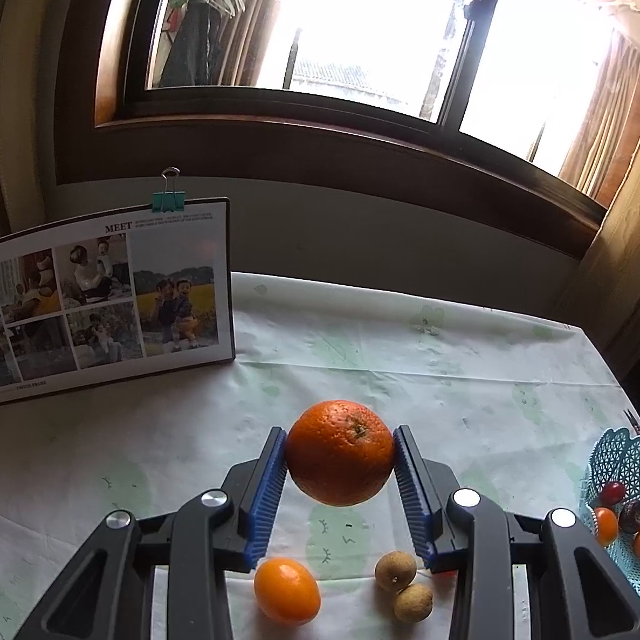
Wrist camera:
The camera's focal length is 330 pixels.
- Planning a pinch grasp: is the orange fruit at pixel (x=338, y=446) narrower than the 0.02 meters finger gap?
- no
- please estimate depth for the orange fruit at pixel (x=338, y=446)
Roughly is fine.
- approximately 0.10 meters
